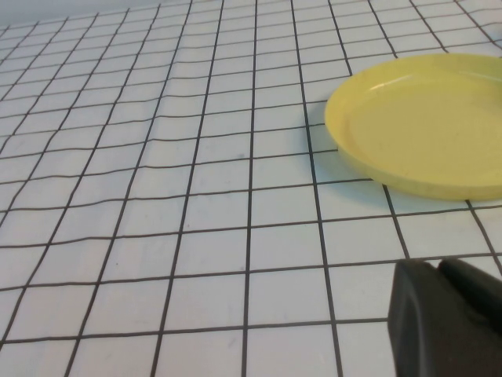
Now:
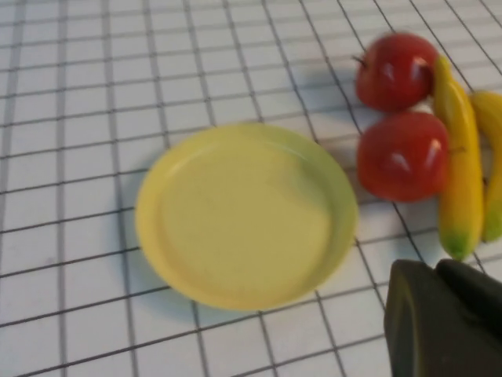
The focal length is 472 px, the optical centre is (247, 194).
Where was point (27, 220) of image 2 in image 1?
[221, 130]
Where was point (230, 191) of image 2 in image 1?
[423, 111]
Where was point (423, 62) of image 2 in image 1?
out of view
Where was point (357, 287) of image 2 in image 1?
out of view
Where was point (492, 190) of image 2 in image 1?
out of view
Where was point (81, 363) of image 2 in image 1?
[266, 228]
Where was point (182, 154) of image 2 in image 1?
[370, 81]
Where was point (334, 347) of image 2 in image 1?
out of view
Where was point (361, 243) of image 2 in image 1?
out of view
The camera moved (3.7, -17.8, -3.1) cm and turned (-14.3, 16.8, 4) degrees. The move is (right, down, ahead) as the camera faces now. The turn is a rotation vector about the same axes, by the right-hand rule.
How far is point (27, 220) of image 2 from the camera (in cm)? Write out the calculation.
In image 1: (221, 130)
Lens distortion: small
With the camera's turn undone = (221, 130) rotated by (14.3, -16.8, -4) degrees = (58, 1)
Parallax in y = 1 − 220 = -219 px
Pixels from centre = 1 − 194 = -193 px
Depth = (focal length × move down − pixels from centre × move ahead) / parallax = (472 × (-17.8) − (-193) × (-3.1)) / (-219) = (-8401.6 − 598.3) / (-219) = -8999.9 / (-219) = 41.1 cm
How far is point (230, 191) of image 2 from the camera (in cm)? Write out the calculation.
In image 1: (423, 111)
Lens distortion: small
With the camera's turn undone = (423, 111) rotated by (14.3, -16.8, -4) degrees = (274, -18)
Parallax in y = -18 − 191 = -209 px
Pixels from centre = -18 − 194 = -212 px
Depth = (focal length × move down − pixels from centre × move ahead) / parallax = (472 × (-17.8) − (-212) × (-3.1)) / (-209) = (-8401.6 − 657.2) / (-209) = -9058.8 / (-209) = 43.3 cm
